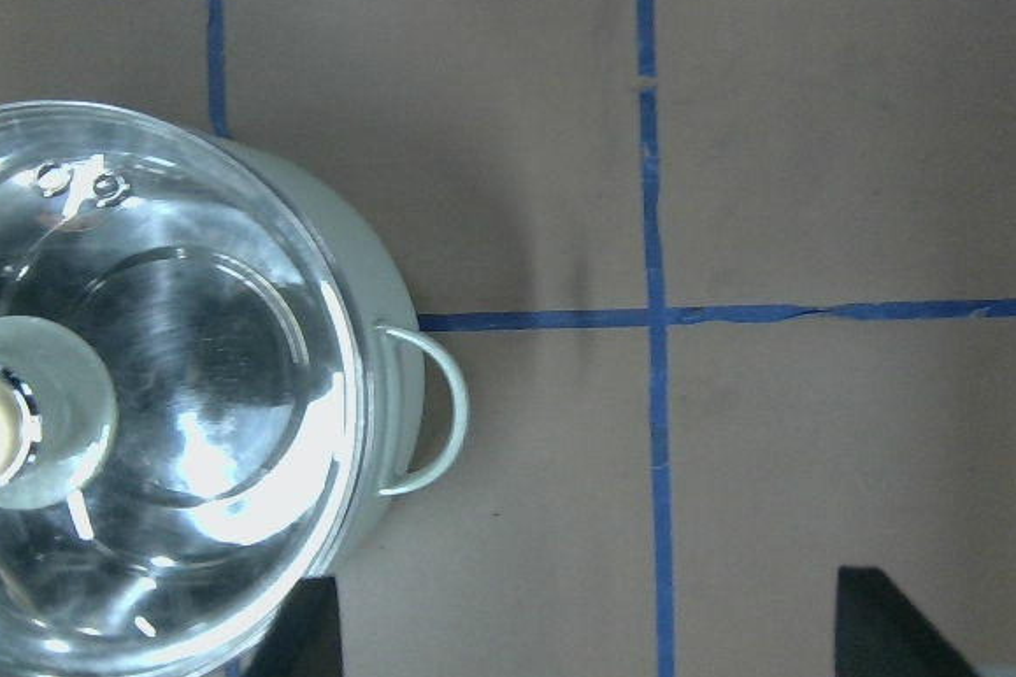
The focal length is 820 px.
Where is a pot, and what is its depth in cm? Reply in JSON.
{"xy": [192, 349], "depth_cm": 41.8}
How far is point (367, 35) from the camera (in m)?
0.458
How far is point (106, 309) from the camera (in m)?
0.419
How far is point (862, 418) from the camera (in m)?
0.452
